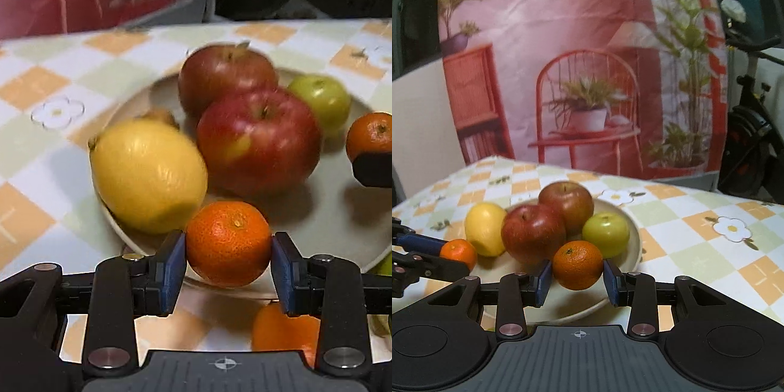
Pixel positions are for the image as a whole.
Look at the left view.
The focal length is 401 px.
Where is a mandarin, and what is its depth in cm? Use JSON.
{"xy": [228, 239], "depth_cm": 14.2}
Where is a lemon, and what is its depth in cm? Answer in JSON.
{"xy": [149, 180], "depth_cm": 18.6}
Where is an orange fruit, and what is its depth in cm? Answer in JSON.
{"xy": [280, 332], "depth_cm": 15.0}
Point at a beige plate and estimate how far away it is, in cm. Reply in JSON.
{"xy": [358, 227], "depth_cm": 22.3}
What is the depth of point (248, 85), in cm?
24.3
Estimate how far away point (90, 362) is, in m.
0.059
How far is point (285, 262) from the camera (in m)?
0.118
